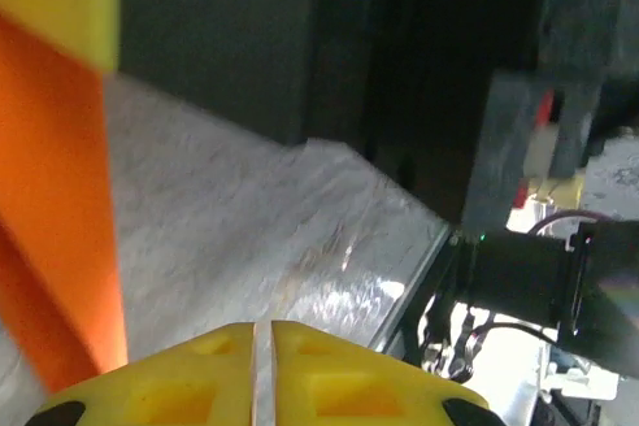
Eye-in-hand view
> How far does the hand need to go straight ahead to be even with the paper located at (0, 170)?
0.03 metres
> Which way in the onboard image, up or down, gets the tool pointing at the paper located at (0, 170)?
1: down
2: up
2
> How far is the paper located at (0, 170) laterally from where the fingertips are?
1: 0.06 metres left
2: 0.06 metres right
1
